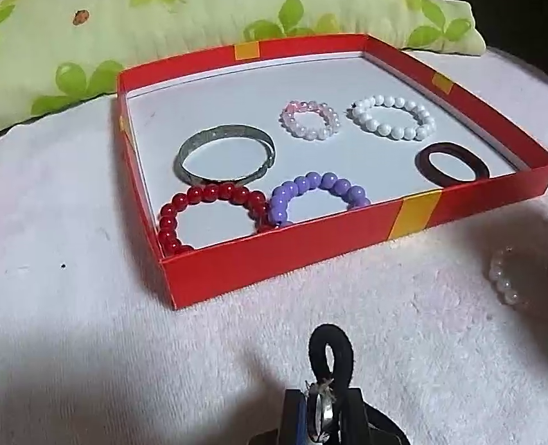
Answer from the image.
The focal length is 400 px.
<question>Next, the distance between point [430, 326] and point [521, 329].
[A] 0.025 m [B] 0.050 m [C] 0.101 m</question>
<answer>B</answer>
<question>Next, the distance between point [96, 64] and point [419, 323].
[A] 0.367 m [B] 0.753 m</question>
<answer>A</answer>
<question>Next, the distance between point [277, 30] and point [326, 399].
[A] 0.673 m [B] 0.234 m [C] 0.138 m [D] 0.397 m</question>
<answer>D</answer>
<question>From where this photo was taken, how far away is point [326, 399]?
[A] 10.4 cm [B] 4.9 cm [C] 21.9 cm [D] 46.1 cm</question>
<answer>A</answer>
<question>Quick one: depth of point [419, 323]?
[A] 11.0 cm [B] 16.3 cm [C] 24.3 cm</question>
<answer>B</answer>
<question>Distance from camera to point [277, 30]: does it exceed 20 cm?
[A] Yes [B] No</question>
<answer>A</answer>
